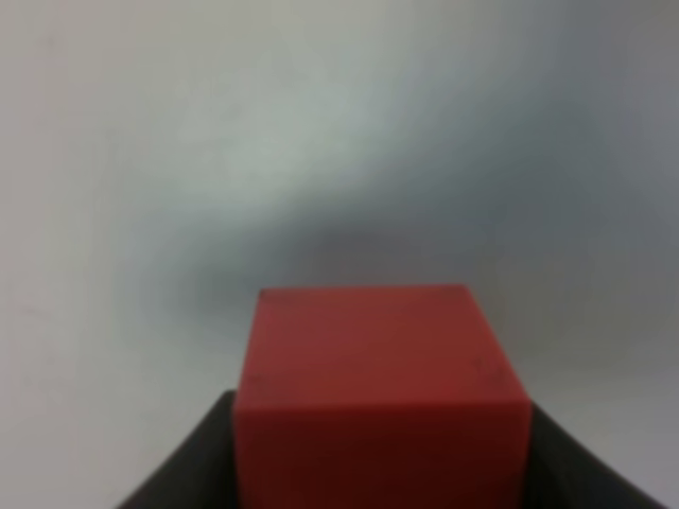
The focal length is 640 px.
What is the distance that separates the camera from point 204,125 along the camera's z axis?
0.155m

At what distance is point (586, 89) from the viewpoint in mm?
147

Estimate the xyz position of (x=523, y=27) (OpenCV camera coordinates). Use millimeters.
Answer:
(40, -51, 144)

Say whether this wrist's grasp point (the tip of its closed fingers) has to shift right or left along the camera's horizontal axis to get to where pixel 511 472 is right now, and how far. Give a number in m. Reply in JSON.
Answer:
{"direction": "right", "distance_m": 0.025}

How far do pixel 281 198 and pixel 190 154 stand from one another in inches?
0.96

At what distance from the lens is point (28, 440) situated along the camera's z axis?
0.600 feet

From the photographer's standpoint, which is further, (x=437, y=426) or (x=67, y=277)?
(x=67, y=277)

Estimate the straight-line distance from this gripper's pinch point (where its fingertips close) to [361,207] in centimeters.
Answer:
5.6

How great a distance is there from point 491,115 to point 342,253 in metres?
0.048

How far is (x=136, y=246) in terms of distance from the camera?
16.4 cm

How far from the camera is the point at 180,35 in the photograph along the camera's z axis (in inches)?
5.91

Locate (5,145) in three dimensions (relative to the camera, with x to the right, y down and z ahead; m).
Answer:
(-0.082, -0.027, 0.160)

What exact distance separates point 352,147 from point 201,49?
0.042 meters

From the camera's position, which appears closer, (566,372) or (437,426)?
(437,426)

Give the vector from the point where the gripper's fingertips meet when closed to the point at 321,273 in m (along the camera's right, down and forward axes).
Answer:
(-0.007, -0.025, 0.042)

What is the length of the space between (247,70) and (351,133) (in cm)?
2.8

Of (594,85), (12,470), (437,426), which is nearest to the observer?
(437,426)

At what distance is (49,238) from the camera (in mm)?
166

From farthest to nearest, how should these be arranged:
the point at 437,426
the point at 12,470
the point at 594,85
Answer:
the point at 12,470 > the point at 594,85 > the point at 437,426

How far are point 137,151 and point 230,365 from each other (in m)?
0.059

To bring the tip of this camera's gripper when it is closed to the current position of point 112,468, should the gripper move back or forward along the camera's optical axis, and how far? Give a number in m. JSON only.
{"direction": "back", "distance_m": 0.030}

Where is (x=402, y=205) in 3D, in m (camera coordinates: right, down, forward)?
(0.015, -0.012, 0.156)

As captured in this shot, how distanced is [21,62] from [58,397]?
88 millimetres

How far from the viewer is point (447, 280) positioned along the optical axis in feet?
0.527

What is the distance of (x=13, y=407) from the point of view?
180 millimetres

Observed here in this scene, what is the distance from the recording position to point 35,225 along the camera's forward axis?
16.5 cm
